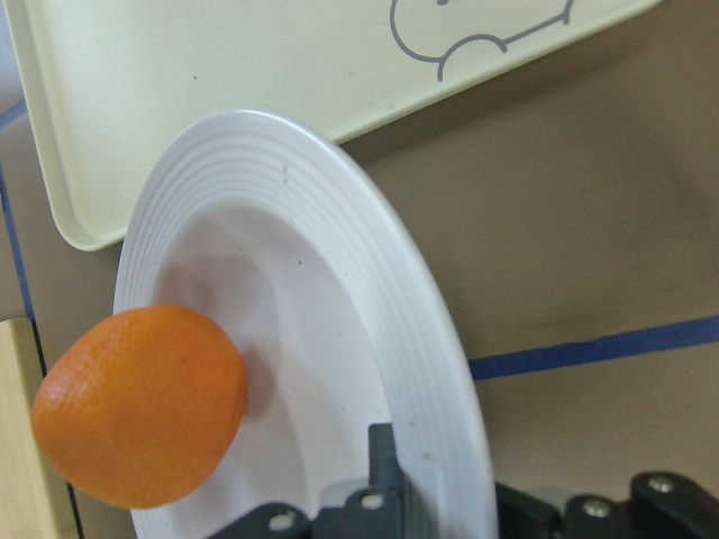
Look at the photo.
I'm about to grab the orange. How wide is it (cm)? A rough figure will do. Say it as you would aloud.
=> Eight centimetres.
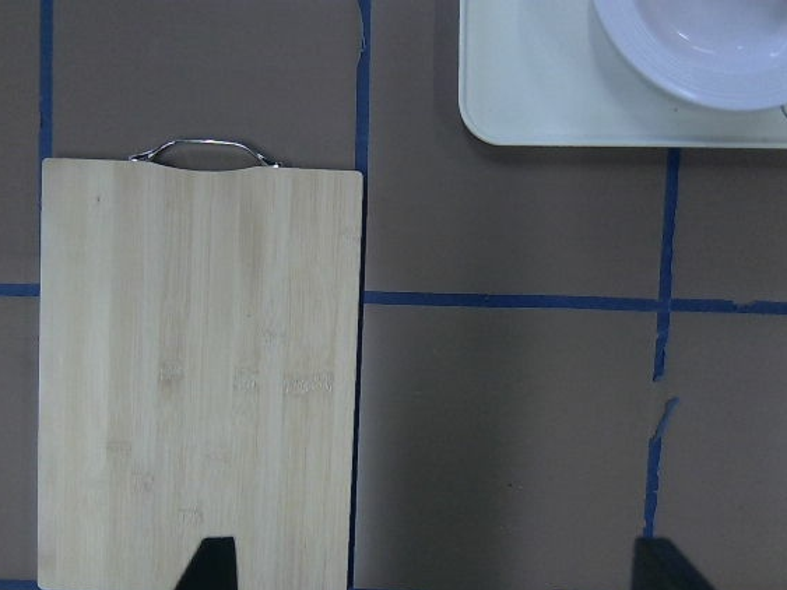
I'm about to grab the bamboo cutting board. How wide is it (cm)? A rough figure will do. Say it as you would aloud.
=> Twenty-four centimetres.
